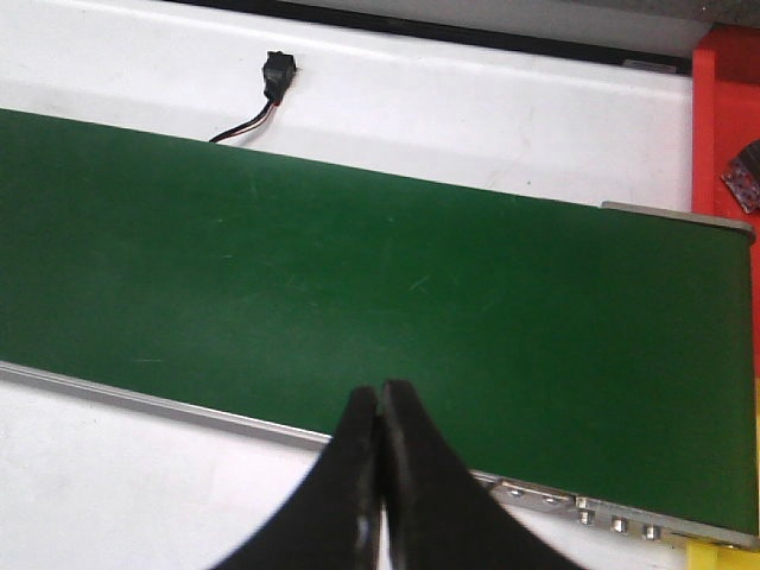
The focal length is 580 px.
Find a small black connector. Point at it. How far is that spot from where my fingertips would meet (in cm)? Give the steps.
Where the fingertips would meet: pixel (391, 431), depth ≈ 11.7 cm
Small black connector: pixel (278, 70), depth ≈ 44.0 cm
Ahead = object depth − fingertip depth = 44.0 − 11.7 = 32.3 cm
Right of the fingertips ≈ -7.7 cm
Down from the fingertips ≈ -18.2 cm
Distance = √(ahead² + right² + down²) = √(32.3² + (-7.7)² + (-18.2)²) = 37.9 cm
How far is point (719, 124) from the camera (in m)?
0.416
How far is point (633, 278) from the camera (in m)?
0.298
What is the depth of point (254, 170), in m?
0.336
